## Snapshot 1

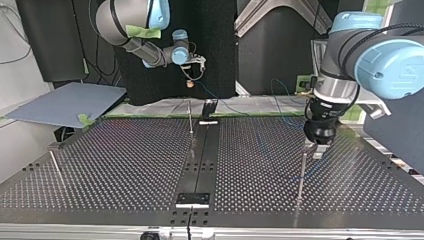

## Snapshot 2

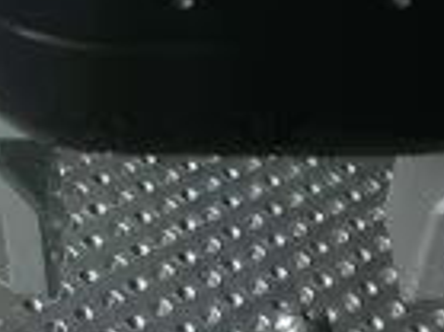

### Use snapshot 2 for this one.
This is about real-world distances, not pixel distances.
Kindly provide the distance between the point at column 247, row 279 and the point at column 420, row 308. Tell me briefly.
0.076 m or so.

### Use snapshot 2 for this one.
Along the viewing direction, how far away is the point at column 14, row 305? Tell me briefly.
Approximately 0.363 m.

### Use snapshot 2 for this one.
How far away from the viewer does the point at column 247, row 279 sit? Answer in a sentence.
The camera is 0.405 m from the point at column 247, row 279.

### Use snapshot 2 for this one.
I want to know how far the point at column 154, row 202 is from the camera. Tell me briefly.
Somewhere near 0.426 m.

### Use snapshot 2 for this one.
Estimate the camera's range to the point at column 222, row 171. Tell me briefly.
Close to 0.454 m.

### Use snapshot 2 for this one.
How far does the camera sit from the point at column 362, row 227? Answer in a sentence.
I'd estimate 0.451 m.

